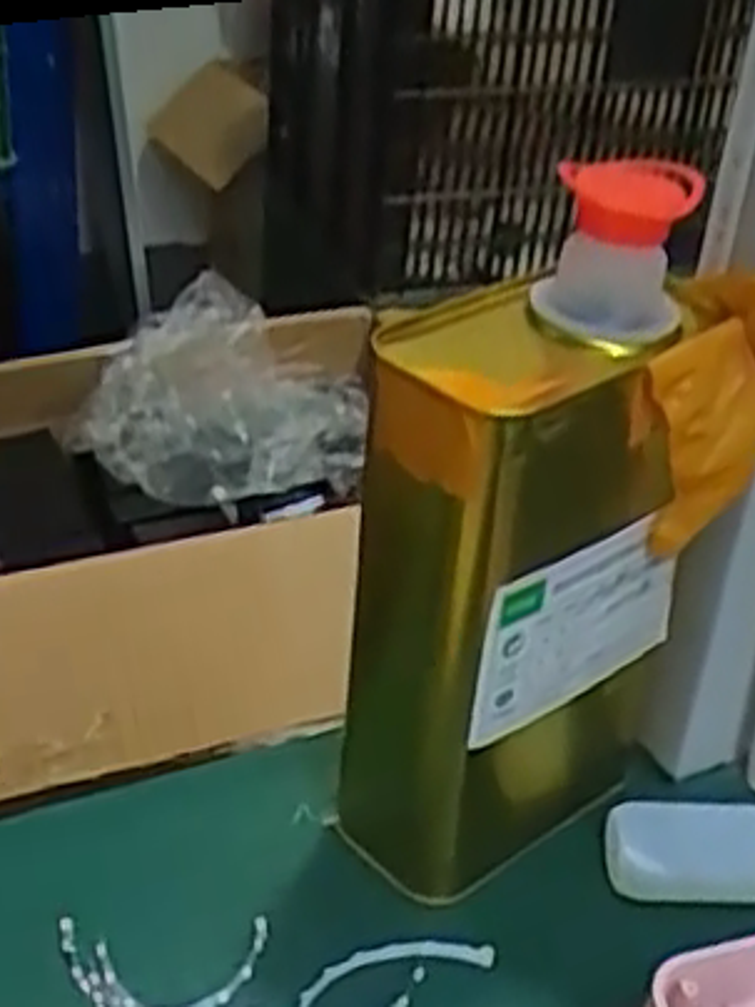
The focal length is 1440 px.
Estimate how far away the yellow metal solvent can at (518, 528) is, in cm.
48.8
